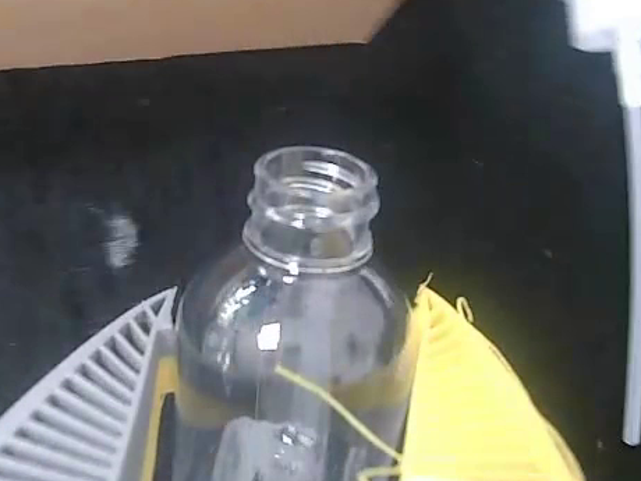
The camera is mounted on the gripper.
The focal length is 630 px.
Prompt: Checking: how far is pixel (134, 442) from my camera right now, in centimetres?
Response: 9.1 centimetres

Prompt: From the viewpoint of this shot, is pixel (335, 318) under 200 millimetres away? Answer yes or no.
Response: yes

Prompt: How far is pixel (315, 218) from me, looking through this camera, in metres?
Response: 0.103 metres

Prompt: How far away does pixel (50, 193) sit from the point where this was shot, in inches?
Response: 6.2 inches

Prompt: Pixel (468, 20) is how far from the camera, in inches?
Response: 6.7 inches

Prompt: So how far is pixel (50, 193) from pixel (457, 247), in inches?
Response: 4.2 inches

